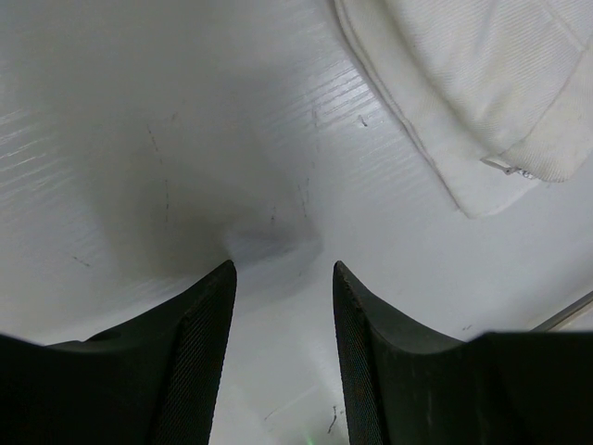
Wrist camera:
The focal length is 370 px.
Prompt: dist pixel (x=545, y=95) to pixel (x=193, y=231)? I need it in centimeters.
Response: 13.4 cm

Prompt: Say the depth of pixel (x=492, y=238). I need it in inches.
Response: 8.7 in

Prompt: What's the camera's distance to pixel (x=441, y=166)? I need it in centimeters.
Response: 16.0 cm

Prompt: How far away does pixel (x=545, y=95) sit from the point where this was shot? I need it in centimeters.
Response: 12.6 cm

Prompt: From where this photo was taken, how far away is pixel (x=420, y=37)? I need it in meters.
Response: 0.105 m

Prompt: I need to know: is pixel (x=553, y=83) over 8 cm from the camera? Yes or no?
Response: yes

